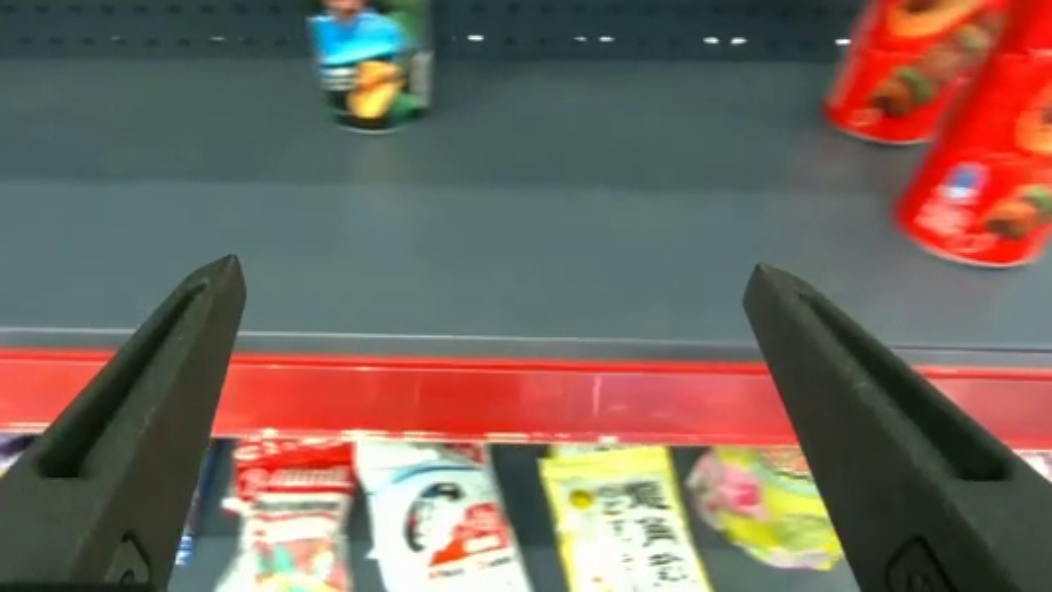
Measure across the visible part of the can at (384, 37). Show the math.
Actual size ≈ 6.9 cm
Endpoints: (310, 39), (428, 36)
Apparent size = √((428 - 310)² + (39 - 36)²) = 118 px
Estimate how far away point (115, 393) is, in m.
0.094
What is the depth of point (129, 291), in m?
0.303
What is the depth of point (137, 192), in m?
0.364
